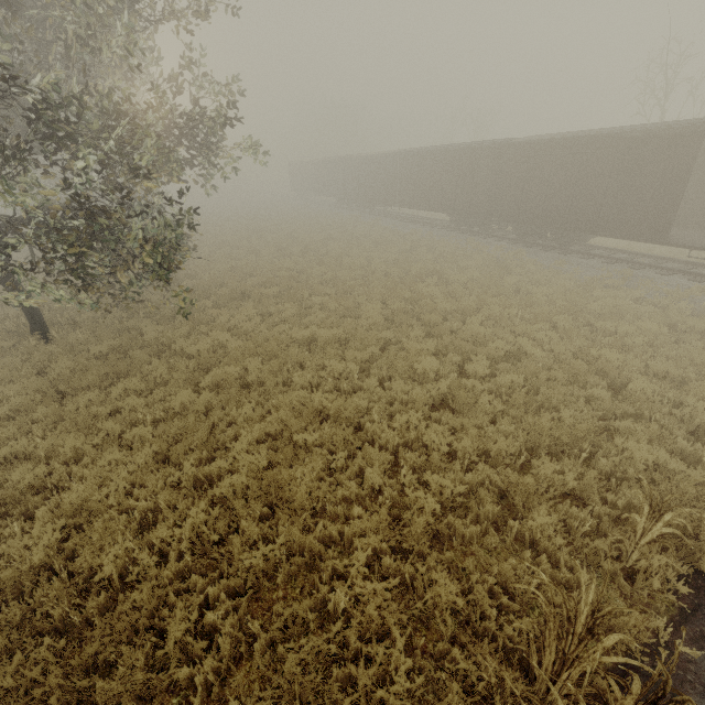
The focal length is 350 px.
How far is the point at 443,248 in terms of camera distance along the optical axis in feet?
64.1

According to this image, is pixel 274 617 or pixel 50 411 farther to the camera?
pixel 50 411

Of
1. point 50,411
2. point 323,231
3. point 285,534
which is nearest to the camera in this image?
point 285,534

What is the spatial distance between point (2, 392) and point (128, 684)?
821 cm

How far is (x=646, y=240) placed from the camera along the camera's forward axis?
1301cm

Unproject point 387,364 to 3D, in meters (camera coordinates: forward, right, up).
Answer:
(9.09, 0.89, -0.30)

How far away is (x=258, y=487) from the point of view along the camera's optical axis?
5727 mm

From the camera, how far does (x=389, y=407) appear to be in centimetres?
744

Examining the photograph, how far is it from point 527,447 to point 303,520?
4182 millimetres

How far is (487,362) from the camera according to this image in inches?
327

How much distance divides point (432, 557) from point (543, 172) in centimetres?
1759

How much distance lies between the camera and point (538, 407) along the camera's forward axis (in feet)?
24.2

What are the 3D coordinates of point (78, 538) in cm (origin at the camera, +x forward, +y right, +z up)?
(479, -372, -252)

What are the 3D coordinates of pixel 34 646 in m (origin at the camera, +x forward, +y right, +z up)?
(3.92, -3.54, -3.27)

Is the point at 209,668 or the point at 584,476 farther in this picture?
the point at 584,476

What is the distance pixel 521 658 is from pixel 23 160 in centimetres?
1085

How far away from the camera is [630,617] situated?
12.3 ft

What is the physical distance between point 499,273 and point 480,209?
661cm

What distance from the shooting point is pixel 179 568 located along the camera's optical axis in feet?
15.4

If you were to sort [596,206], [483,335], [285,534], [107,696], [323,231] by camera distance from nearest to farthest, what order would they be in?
1. [107,696]
2. [285,534]
3. [483,335]
4. [596,206]
5. [323,231]

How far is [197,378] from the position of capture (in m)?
8.44

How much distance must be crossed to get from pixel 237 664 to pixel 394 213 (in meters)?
33.0

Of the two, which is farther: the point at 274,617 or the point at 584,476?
the point at 584,476
